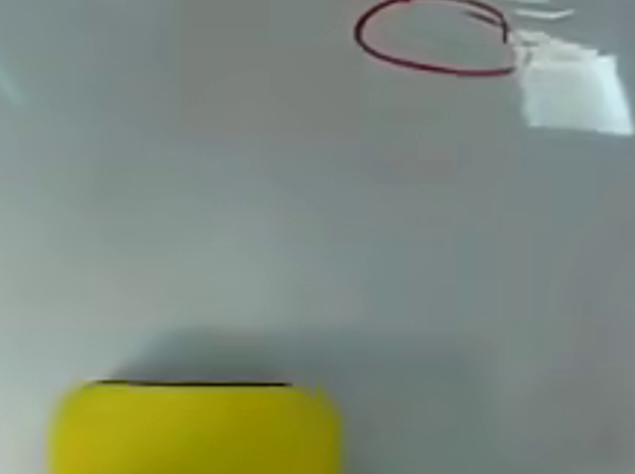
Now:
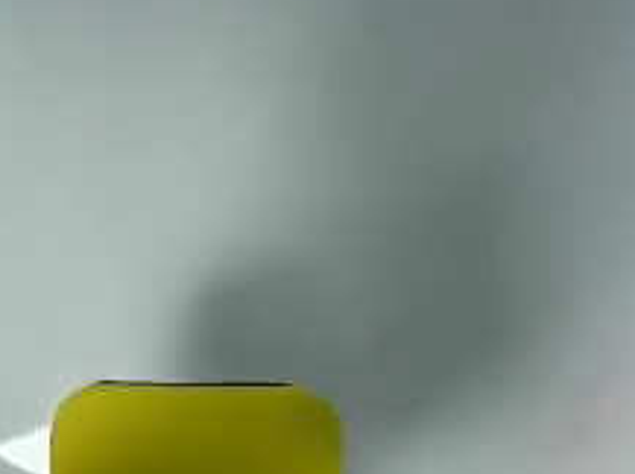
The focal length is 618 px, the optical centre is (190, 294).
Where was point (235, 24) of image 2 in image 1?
out of view
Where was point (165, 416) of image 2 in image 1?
moved
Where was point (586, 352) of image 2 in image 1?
out of view
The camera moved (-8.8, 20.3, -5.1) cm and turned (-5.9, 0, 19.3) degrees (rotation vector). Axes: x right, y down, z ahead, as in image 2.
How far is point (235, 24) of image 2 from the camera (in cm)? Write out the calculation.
Match in image 1: out of view, so can't triangulate
Estimated depth ≈ 18.1 cm
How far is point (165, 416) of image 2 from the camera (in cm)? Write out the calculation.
Match in image 1: it moved, so can't triangulate
Estimated depth ≈ 9.7 cm
